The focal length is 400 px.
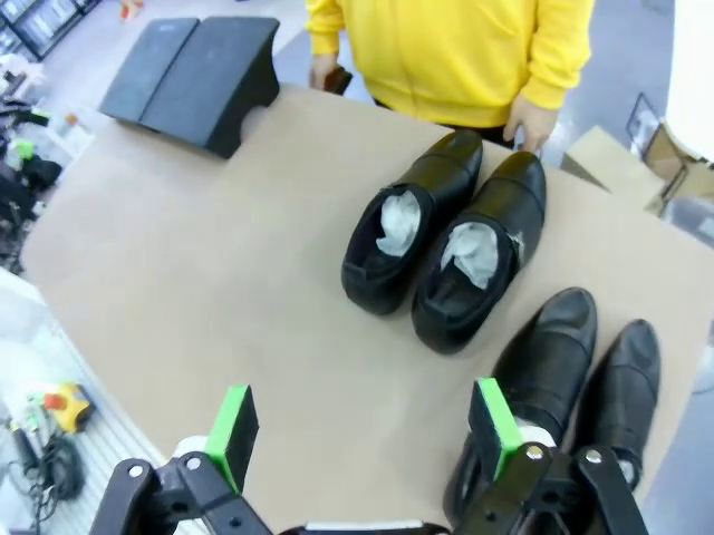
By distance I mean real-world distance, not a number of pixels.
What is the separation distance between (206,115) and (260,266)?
0.269 m

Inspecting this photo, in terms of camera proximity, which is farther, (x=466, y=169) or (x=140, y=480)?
(x=466, y=169)

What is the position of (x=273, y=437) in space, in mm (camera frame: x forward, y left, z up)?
(436, 96, -187)

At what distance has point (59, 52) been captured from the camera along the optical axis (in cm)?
358.5

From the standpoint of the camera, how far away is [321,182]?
556 mm

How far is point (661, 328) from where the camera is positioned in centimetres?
36.9

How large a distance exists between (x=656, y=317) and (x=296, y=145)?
55.1cm

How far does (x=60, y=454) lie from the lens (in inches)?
24.82

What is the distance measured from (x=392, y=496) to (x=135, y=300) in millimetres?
465

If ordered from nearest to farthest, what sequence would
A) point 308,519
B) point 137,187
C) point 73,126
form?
point 308,519
point 137,187
point 73,126

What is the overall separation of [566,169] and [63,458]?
1747mm

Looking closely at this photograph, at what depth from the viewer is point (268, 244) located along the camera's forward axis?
538 mm

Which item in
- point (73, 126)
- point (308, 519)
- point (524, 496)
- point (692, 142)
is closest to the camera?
point (524, 496)

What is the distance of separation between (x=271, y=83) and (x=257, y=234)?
0.278m

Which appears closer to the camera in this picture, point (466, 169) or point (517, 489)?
point (517, 489)

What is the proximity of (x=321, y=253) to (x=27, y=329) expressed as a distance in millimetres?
1897

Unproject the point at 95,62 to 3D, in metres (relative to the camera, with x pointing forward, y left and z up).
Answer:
(2.940, 2.533, 2.065)

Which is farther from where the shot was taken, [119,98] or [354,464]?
[119,98]

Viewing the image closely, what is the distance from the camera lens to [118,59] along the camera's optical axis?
2771 millimetres

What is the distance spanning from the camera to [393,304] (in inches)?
17.04

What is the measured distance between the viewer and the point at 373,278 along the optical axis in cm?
39.2

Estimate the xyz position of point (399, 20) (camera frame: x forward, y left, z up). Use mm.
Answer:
(539, -67, 396)

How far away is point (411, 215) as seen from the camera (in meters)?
0.432
